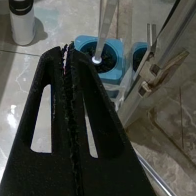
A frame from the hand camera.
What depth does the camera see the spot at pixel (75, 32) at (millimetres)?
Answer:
880
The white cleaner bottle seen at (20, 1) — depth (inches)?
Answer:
26.9
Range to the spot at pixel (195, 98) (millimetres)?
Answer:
828
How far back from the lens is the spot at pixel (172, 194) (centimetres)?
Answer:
68.8
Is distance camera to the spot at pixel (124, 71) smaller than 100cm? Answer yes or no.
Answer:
yes
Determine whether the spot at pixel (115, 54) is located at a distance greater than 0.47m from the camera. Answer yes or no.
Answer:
yes
